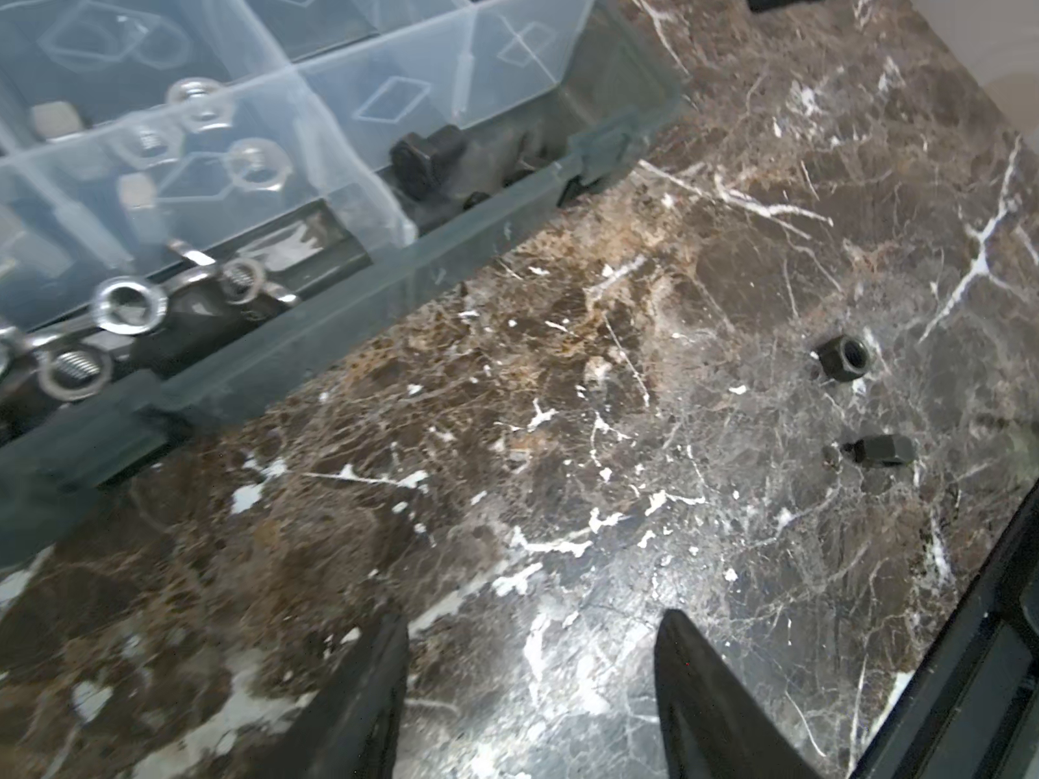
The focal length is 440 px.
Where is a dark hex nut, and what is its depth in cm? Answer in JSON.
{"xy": [878, 450], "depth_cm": 21.4}
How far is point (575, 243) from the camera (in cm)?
21.9
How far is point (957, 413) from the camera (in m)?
0.257
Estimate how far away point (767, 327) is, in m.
0.237
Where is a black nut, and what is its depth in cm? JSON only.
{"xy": [843, 355], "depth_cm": 22.9}
